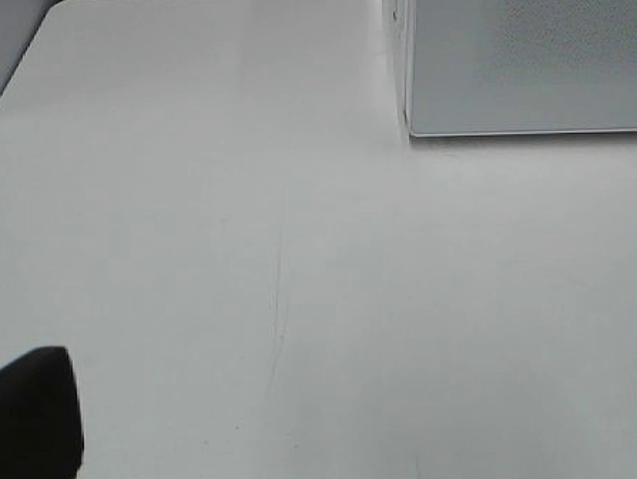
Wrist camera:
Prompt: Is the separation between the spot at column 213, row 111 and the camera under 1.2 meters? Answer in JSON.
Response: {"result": true}

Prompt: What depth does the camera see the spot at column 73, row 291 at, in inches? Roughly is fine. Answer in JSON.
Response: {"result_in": 19}

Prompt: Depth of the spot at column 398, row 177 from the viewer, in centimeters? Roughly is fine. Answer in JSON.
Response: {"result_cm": 52}

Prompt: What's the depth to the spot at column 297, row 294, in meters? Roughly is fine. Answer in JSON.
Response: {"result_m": 0.46}

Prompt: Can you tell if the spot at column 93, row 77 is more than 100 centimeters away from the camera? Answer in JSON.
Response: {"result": false}

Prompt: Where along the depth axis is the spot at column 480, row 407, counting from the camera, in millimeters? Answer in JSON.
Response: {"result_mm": 401}

